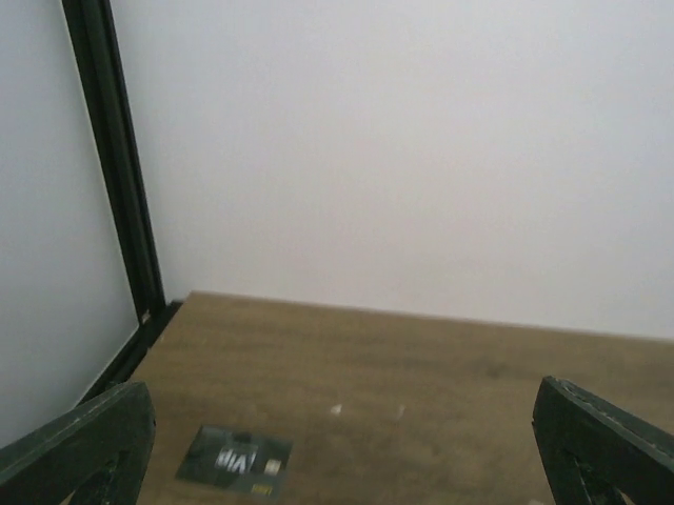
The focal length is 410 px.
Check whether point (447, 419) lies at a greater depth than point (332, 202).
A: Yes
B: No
B
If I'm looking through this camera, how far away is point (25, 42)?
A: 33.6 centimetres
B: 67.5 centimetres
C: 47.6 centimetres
A
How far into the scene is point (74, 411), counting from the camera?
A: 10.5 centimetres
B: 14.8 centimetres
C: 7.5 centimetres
C
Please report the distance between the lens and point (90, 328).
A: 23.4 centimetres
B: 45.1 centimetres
B
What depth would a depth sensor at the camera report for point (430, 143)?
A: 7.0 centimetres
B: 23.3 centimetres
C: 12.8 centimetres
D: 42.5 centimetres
D
